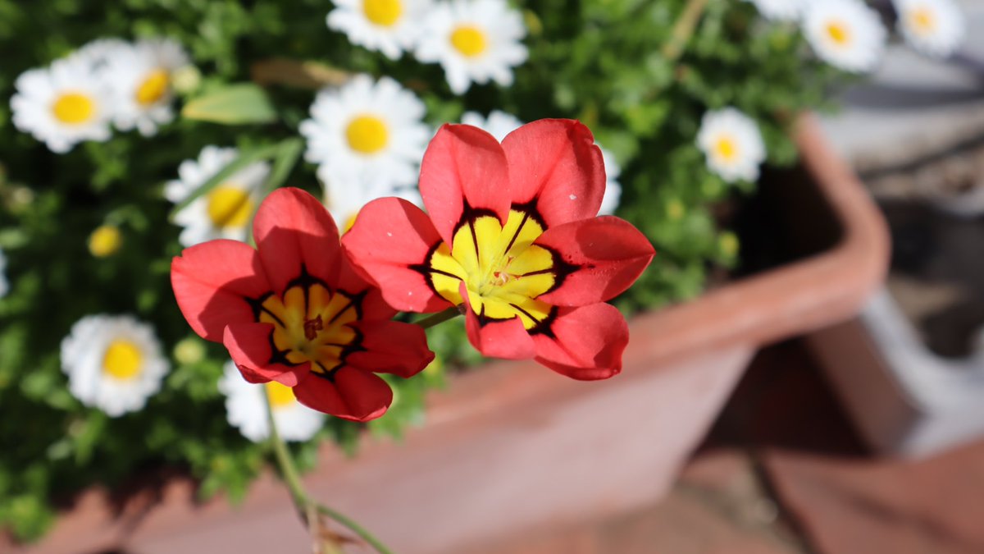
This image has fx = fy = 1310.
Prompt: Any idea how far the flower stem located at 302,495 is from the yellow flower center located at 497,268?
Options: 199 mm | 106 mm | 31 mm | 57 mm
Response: 57 mm

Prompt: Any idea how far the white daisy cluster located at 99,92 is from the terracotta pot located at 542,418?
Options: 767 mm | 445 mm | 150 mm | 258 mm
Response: 150 mm

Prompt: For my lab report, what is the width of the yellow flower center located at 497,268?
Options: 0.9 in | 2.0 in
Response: 0.9 in

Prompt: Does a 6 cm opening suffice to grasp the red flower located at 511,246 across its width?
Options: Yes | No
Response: Yes

